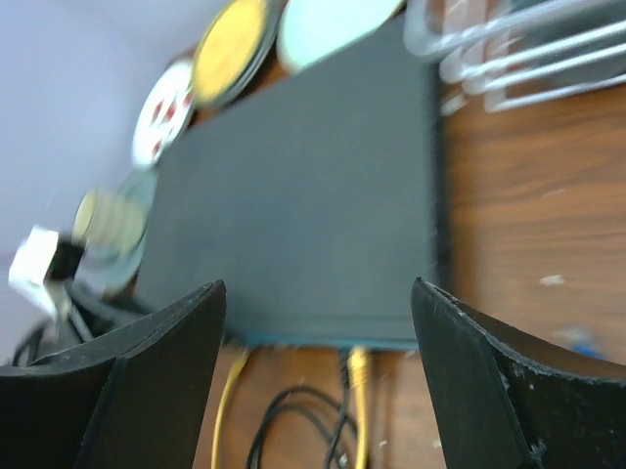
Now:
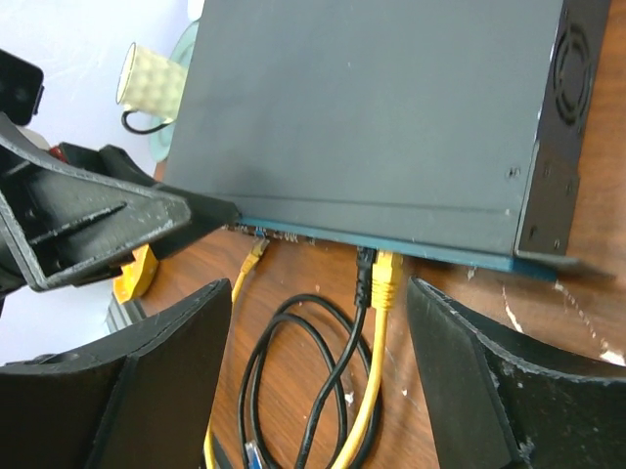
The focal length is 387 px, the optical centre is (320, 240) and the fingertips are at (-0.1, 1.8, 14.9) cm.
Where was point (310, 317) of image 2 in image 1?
[300, 403]
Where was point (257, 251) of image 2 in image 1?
[242, 360]
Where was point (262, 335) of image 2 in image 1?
[259, 428]
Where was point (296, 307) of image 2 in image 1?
[286, 398]
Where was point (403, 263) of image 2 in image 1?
[371, 352]
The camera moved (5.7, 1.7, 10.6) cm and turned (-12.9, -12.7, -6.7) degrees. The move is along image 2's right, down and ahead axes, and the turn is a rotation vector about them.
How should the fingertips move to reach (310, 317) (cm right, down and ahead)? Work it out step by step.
Match in image 1: (300, 403)
Lens distortion: small
With the camera's turn undone = (300, 403) rotated by (12.9, 12.7, 6.7) degrees = (372, 310)
Disparity in x = 372 - 310 = 62 px
Pixels from centre = 372 - 320 = 52 px
Depth = (focal length * move right - pixels from centre * move ahead) / disparity = (387 * 5.7 - 52 * 10.6) / 62 = (2205.9 - 551.2) / 62 = 1654.7 / 62 = 26.7 cm
Right of the camera = (x - centre x) * depth / focal length = (310 - 320) * 26.7 / 387 = -0.7 cm
Down from the camera = (y - centre y) * depth / focal length = (317 - 240) * 26.7 / 387 = 5.3 cm
Offset = (right, down, depth) - fingertips = (-0.7, 5.3, 26.7) - (-0.1, 1.8, 14.9) = (-0.6, 3.5, 11.8) cm
If I closed now, would that point be between the fingertips? no
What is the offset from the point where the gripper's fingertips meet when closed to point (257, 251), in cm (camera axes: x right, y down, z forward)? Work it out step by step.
Match in image 1: (242, 360)
Lens distortion: small
With the camera's turn undone = (242, 360) rotated by (12.9, 12.7, 6.7) degrees = (323, 263)
Disparity in x = 323 - 257 = 66 px
Pixels from centre = 323 - 320 = 3 px
Depth = (focal length * move right - pixels from centre * move ahead) / disparity = (387 * 5.7 - 3 * 10.6) / 66 = (2205.9 - 31.8) / 66 = 2174.1 / 66 = 32.9 cm
Right of the camera = (x - centre x) * depth / focal length = (257 - 320) * 32.9 / 387 = -5.4 cm
Down from the camera = (y - centre y) * depth / focal length = (251 - 240) * 32.9 / 387 = 0.9 cm
Offset = (right, down, depth) - fingertips = (-5.4, 0.9, 32.9) - (-0.1, 1.8, 14.9) = (-5.3, -0.9, 18.0) cm
If I closed now, would that point be between the fingertips? no
